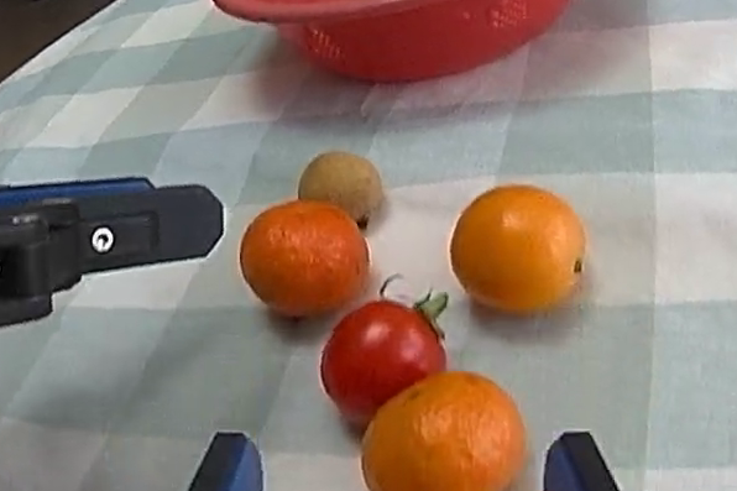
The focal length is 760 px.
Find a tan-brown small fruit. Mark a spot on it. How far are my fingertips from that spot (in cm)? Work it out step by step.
Where the fingertips would meet: pixel (406, 469), depth: about 12.9 cm
Tan-brown small fruit: pixel (345, 179), depth: about 25.3 cm
Forward = object depth - fingertip depth = 25.3 - 12.9 = 12.4 cm
Right of the fingertips: about -1.9 cm
Down from the fingertips: about -6.4 cm
Total distance = sqrt(forward^2 + right^2 + down^2) = sqrt(12.4^2 + (-1.9)^2 + (-6.4)^2) = 14.1 cm
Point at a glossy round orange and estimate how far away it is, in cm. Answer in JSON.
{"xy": [448, 442], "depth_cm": 15.8}
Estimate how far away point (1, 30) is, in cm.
241.1
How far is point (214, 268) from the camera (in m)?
0.271
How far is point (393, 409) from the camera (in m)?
0.168
